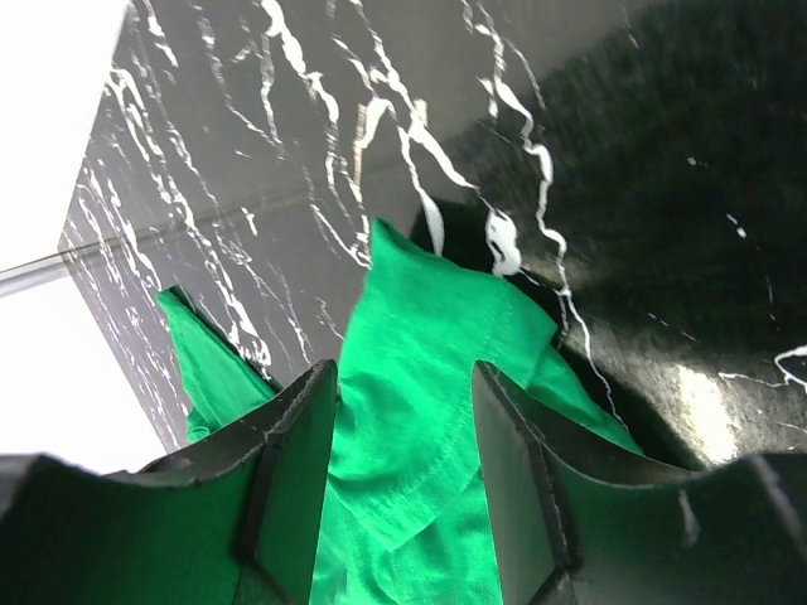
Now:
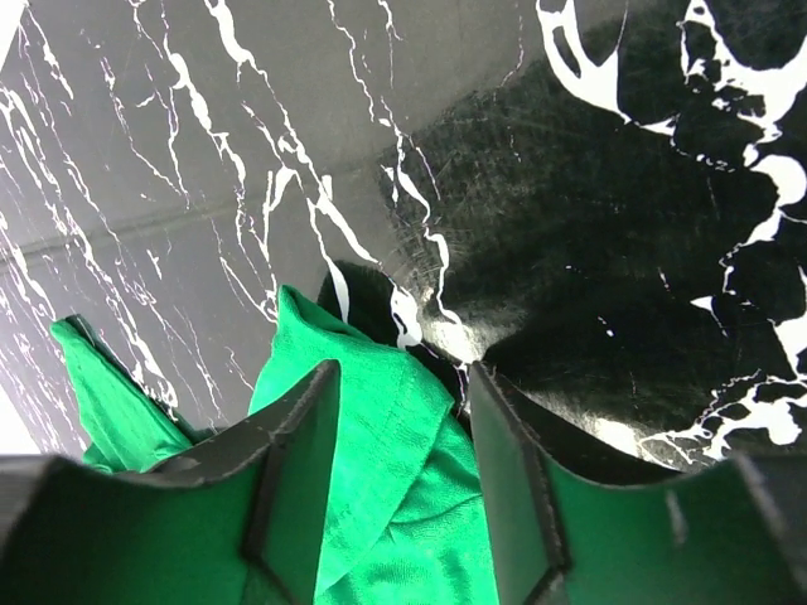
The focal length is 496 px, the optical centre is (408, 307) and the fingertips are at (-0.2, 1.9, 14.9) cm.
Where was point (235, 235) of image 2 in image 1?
[326, 179]
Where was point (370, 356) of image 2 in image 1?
[465, 284]
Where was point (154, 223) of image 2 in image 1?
[250, 181]
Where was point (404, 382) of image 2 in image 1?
[501, 312]
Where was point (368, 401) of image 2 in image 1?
[461, 335]
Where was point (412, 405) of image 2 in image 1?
[510, 336]
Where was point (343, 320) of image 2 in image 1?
[436, 253]
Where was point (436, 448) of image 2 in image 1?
[535, 382]
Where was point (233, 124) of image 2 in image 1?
[326, 62]
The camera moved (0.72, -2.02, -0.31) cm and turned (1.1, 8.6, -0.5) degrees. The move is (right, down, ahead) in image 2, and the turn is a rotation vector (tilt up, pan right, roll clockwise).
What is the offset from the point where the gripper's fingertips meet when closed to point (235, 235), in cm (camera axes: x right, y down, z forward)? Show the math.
In image 1: (326, 179)
Lens distortion: small
Corrected for the turn = (326, 179) rotated by (-1.1, -8.6, 0.5) degrees = (249, 184)
Shift in y = 184 − 235 = -51 px
Pixels from centre = 184 − 307 = -123 px
Depth = (focal length × move down − pixels from centre × move ahead) / shift = (496 × (-2.02) − (-123) × (-0.31)) / (-51) = (-1001.92 − 38.13) / (-51) = -1040.05 / (-51) = 20.4 cm
Right of the camera = (x − centre x) × depth / focal length = (235 − 408) × 20.4 / 496 = -7.1 cm
Down from the camera = (y − centre y) × depth / focal length = (235 − 307) × 20.4 / 496 = -3.0 cm
From the fingertips = (right, down, depth) − fingertips = (-7.1, -3.0, 20.4) − (-0.2, 1.9, 14.9) = (-6.9, -4.9, 5.5) cm
Between the fingers? no
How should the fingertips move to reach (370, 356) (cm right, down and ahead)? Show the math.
In image 1: (465, 284)
Lens distortion: small
Corrected for the turn = (465, 284) rotated by (-1.1, -8.6, 0.5) degrees = (390, 294)
Shift in y = 294 − 356 = -62 px
Pixels from centre = 294 − 307 = -13 px
Depth = (focal length × move down − pixels from centre × move ahead) / shift = (496 × (-2.02) − (-13) × (-0.31)) / (-62) = (-1001.92 − 4.03) / (-62) = -1005.95 / (-62) = 16.2 cm
Right of the camera = (x − centre x) × depth / focal length = (370 − 408) × 16.2 / 496 = -1.2 cm
Down from the camera = (y − centre y) × depth / focal length = (356 − 307) × 16.2 / 496 = 1.6 cm
From the fingertips = (right, down, depth) − fingertips = (-1.2, 1.6, 16.2) − (-0.2, 1.9, 14.9) = (-1.0, -0.3, 1.3) cm
Between the fingers? maybe
